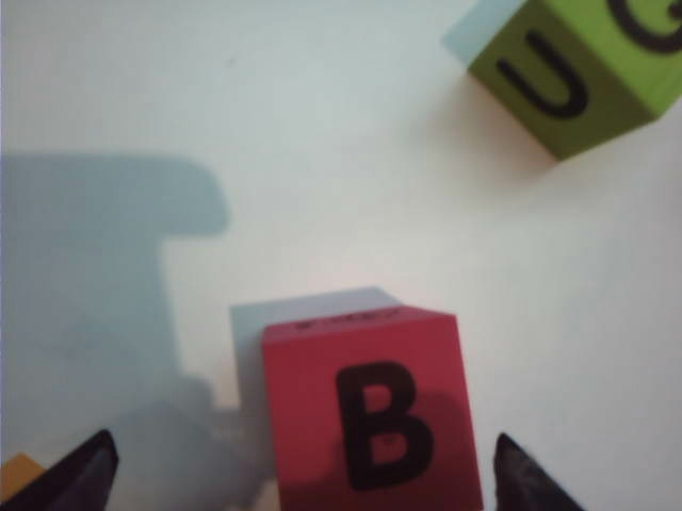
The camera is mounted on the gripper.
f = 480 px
viewer distance to pixel (224, 82) ... 17 cm
direct distance pixel (525, 28)–pixel (650, 392) ... 14 cm
measured depth of pixel (463, 56) ... 18 cm
pixel (650, 392) range from camera ... 19 cm
Distance (pixel (42, 351), pixel (409, 80)) ... 16 cm
depth to pixel (42, 351) ... 16 cm
